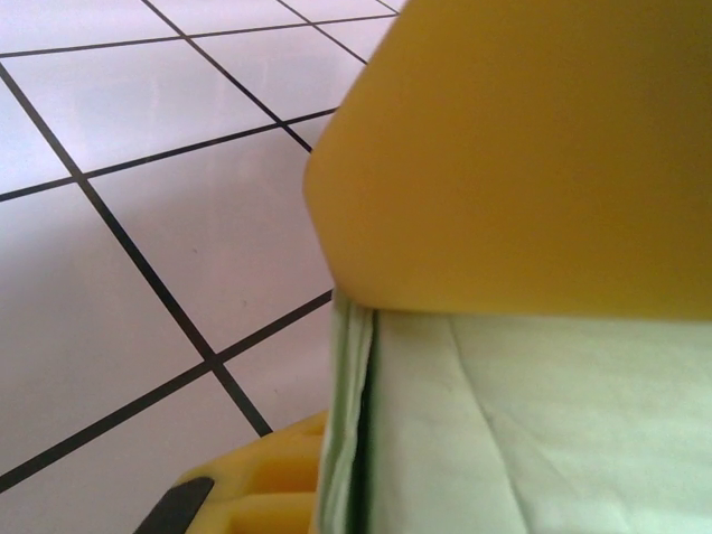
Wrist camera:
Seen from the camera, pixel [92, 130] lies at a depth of 195 mm.
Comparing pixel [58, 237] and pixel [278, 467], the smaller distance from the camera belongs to pixel [278, 467].
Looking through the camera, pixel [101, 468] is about 112 mm away.
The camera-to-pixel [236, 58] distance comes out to 267 mm.
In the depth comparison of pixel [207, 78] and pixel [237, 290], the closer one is pixel [237, 290].
